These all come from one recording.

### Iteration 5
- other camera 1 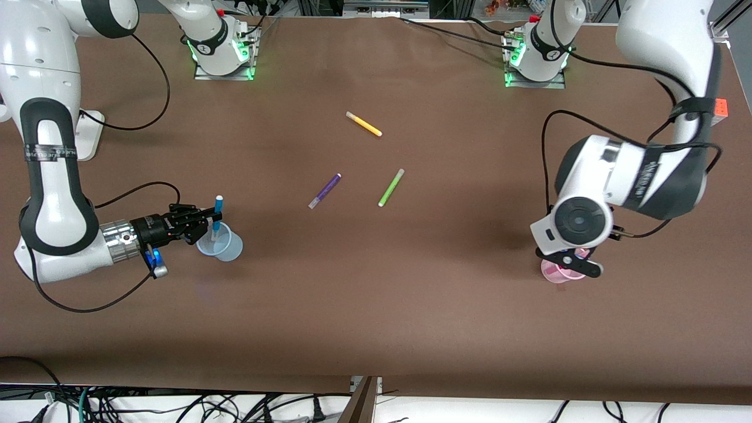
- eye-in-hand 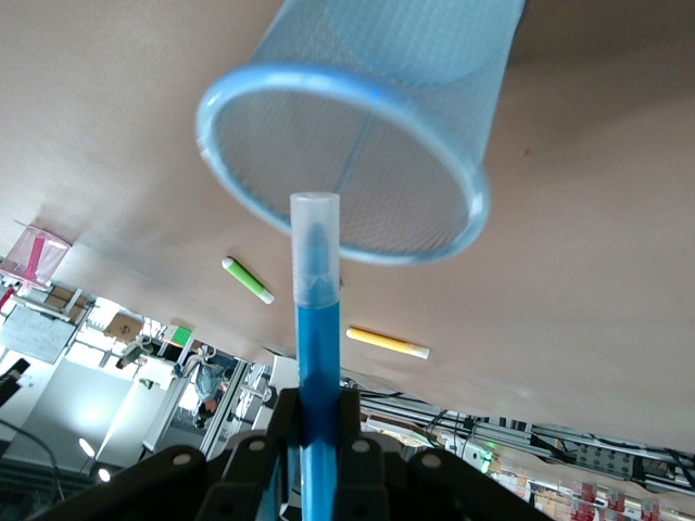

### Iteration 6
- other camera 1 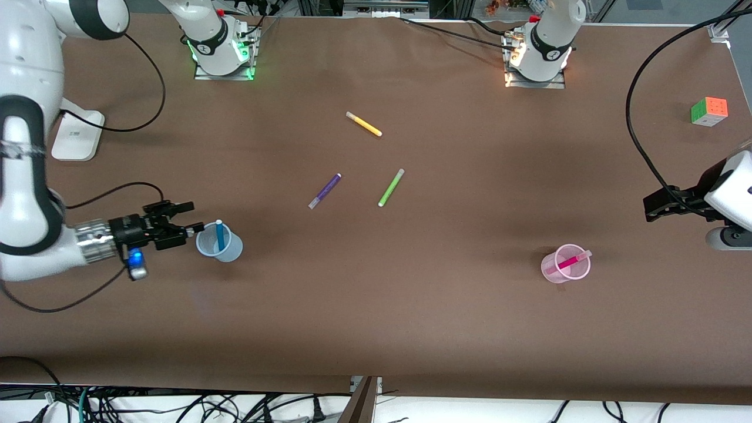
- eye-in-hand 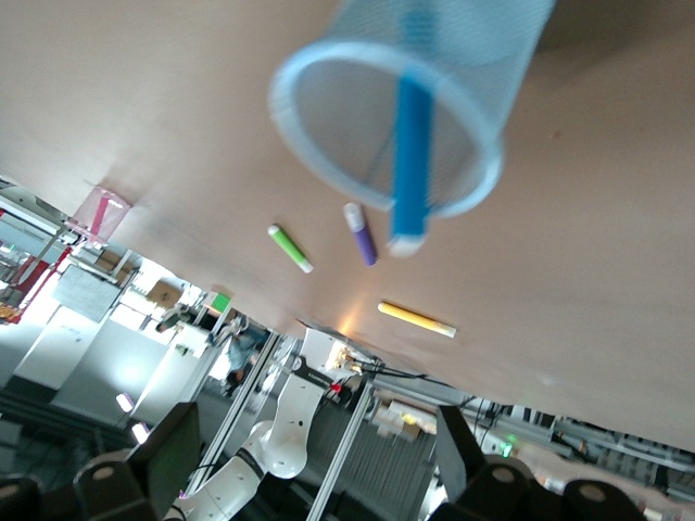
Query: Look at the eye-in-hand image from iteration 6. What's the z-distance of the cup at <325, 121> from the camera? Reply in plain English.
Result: Somewhere near 19 centimeters.
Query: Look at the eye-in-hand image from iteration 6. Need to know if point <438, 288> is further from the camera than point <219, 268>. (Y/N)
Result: N
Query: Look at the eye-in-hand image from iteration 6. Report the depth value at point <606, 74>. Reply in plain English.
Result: It's about 20 centimeters away.
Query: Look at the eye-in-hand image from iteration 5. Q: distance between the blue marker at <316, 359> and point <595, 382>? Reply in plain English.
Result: About 50 centimeters, straight-line.
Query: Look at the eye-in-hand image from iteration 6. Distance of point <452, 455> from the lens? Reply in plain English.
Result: Point <452, 455> sits about 12 centimeters away.
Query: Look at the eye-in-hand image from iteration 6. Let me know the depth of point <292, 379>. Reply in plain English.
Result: The camera is 118 centimeters from point <292, 379>.
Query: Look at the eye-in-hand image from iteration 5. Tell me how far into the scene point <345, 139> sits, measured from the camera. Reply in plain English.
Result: Roughly 16 centimeters.
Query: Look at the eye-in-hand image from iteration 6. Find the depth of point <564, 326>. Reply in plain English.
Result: That's 48 centimeters.
